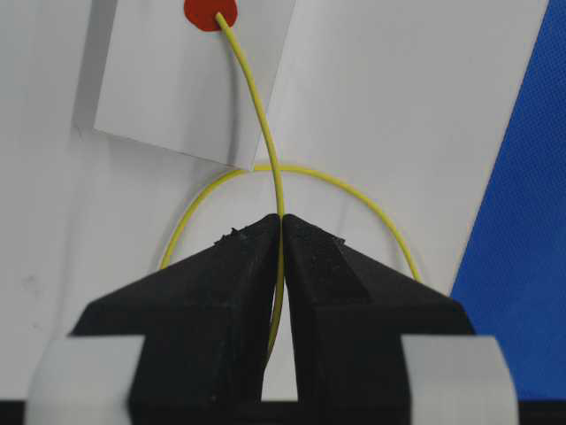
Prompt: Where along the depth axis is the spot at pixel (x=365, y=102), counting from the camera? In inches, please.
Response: 8.2in.

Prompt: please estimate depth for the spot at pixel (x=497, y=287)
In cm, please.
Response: 23.3cm.

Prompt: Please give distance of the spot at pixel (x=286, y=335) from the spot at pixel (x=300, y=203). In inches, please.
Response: 2.1in.

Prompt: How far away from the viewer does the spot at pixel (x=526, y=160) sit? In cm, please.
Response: 22.1cm.

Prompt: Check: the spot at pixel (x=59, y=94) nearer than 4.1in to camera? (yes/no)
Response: No.

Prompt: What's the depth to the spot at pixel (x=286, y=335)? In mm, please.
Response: 226mm.

